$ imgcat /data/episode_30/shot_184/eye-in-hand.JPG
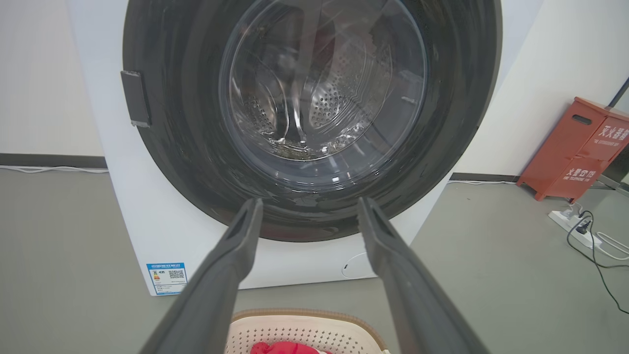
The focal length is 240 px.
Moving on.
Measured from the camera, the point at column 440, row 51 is 31 centimeters away.
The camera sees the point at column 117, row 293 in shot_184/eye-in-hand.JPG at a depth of 51 centimeters.
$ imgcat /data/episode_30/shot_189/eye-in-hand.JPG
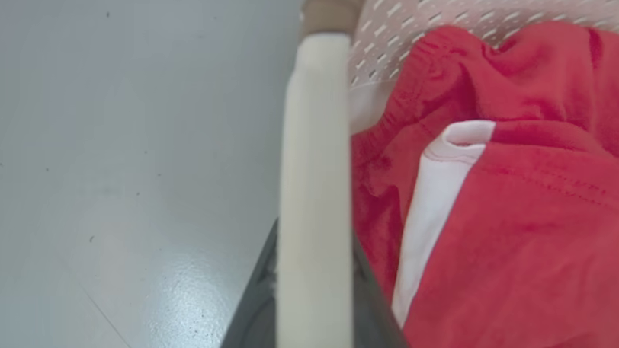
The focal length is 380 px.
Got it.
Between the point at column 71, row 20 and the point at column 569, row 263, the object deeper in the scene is the point at column 71, row 20.
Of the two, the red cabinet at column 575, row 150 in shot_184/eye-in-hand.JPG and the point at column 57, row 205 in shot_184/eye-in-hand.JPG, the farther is the red cabinet at column 575, row 150 in shot_184/eye-in-hand.JPG.
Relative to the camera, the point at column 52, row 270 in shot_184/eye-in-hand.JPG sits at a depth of 53 centimeters.
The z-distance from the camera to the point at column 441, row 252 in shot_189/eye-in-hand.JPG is 15 centimeters.
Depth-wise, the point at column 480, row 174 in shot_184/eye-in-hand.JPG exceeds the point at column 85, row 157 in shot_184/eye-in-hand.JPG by 32 centimeters.
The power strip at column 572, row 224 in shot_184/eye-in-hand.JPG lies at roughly 93 centimeters from the camera.
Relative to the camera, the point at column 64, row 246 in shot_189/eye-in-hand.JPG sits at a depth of 21 centimeters.
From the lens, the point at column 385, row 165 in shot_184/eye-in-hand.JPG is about 41 centimeters away.
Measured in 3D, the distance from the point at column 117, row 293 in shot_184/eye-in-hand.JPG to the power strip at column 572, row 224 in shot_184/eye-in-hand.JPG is 158 centimeters.
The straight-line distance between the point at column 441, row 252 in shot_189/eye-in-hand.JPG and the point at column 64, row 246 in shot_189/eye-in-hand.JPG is 20 centimeters.
